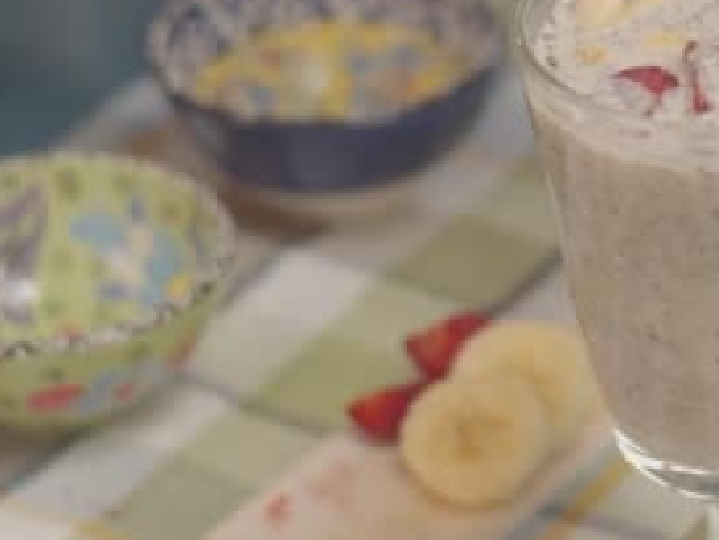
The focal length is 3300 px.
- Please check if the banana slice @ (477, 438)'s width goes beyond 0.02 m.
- Yes
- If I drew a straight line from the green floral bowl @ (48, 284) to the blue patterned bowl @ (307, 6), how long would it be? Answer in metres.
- 0.122 m
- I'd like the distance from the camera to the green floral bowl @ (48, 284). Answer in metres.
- 0.732 m
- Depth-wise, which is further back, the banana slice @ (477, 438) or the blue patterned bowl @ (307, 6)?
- The blue patterned bowl
